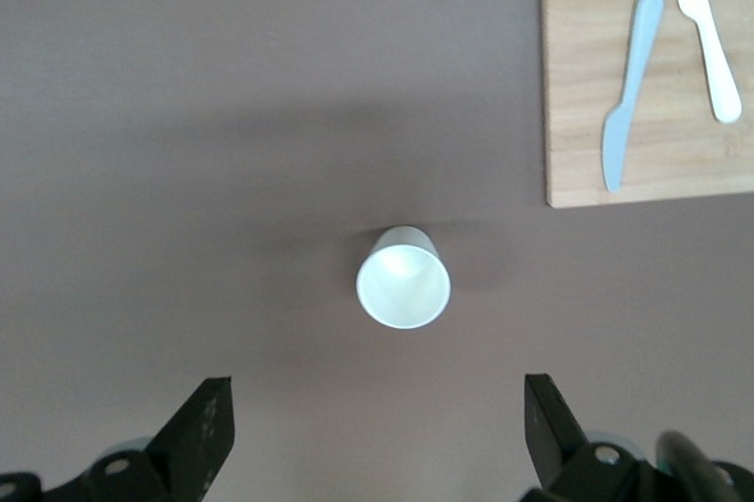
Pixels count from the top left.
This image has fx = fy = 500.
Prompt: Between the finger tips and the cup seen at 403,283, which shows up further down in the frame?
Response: The finger tips

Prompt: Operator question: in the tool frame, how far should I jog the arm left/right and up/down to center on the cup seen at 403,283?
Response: Right by 7 mm; down by 55 mm

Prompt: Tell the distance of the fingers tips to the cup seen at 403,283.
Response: Approximately 319 mm

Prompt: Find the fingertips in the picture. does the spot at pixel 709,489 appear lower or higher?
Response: Lower

